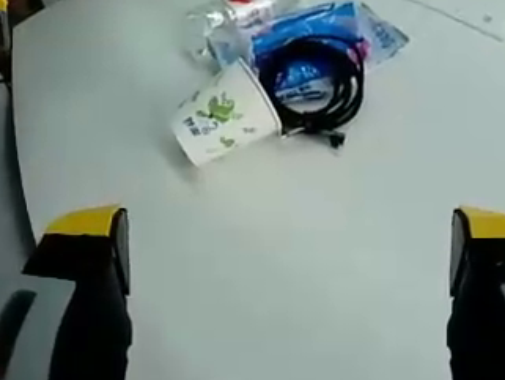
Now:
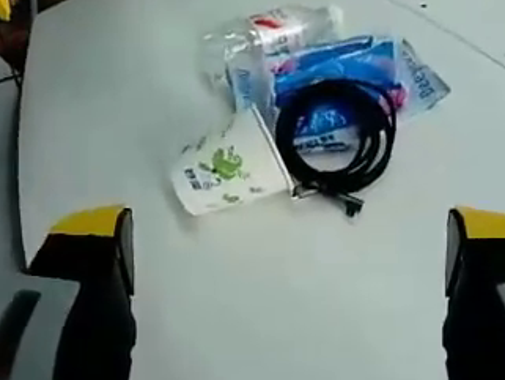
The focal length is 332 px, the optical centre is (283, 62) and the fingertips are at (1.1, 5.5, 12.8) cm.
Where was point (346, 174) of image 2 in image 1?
[326, 113]
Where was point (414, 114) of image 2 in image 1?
[379, 62]
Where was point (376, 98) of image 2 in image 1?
[344, 50]
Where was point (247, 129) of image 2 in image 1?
[237, 77]
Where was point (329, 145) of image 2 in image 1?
[307, 94]
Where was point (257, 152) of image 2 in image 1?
[247, 95]
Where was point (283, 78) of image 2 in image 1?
[260, 40]
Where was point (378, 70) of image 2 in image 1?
[342, 27]
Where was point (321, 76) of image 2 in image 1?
[293, 36]
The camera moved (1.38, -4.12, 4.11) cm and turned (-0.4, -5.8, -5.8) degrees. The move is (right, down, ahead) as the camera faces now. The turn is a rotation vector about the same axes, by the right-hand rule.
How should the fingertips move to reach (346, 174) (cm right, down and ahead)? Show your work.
Match in image 1: (326, 113)
Lens distortion: too large to triangulate
Depth ≈ 25.8 cm
Right of the camera ≈ 5.2 cm
Down from the camera ≈ 9.1 cm
From the fingertips = (right, down, depth) − fingertips = (5.2, 9.1, 25.8) − (1.1, 5.5, 12.8) = (4.1, 3.6, 13.0) cm
Between the fingers? no
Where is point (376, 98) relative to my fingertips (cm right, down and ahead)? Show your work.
Match in image 1: (344, 50)
Lens distortion: small
With the camera's turn undone = (344, 50) rotated by (0.4, 5.8, 5.8) degrees = (381, 55)
Shift in y = 55 − 98 = -43 px
Pixels from centre = 55 − 62 = -7 px
Depth = (focal length × move down − pixels from centre × move ahead) / shift = (332 × (-4.12) − (-7) × 4.11) / (-43) = (-1367.84 − (-28.77)) / (-43) = -1339.07 / (-43) = 31.1 cm
Right of the camera ≈ 9.1 cm
Down from the camera ≈ 3.5 cm
From the fingertips = (right, down, depth) − fingertips = (9.1, 3.5, 31.1) − (1.1, 5.5, 12.8) = (8.0, -2.0, 18.3) cm
Between the fingers? no
